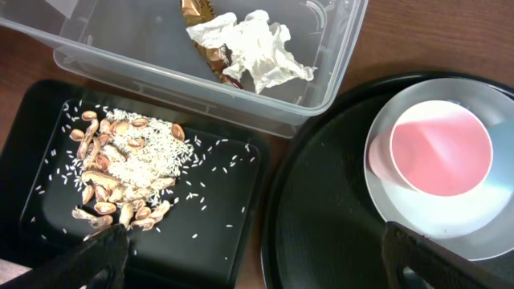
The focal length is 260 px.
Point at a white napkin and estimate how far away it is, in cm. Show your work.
Position in the image: (254, 39)
Opposite edges: (227, 74), (281, 24)
Size in the image = √((281 − 227)² + (74 − 24)²) = 74 px
Physical size ≈ 8.0 cm
Depth = focal length × physical size / size in the image = 260 × 8.0 / 74 = 28.1 cm
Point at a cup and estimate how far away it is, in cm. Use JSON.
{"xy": [430, 155], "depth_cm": 24.9}
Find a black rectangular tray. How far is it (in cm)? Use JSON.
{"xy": [179, 261], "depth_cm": 28.0}
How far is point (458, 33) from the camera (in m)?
0.31
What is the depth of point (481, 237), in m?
0.27
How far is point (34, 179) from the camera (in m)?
0.30
